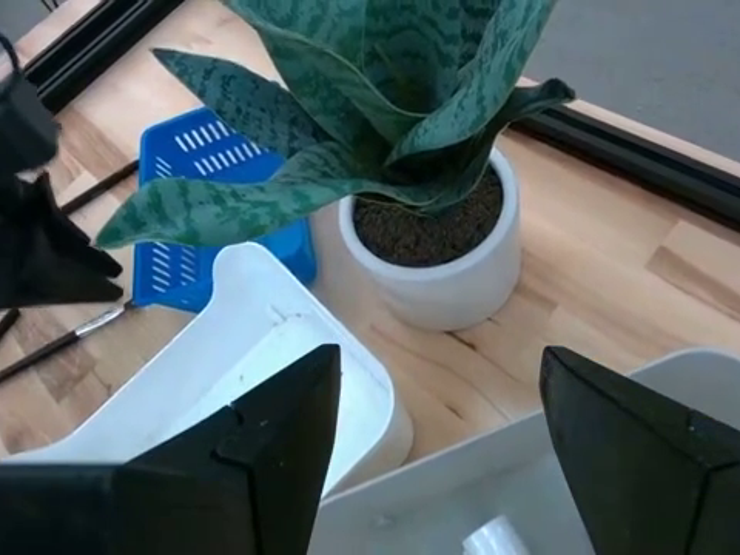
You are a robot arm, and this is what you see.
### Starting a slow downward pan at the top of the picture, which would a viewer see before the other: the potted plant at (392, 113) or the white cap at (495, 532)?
the potted plant

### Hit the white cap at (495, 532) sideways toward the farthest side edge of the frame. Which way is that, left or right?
left

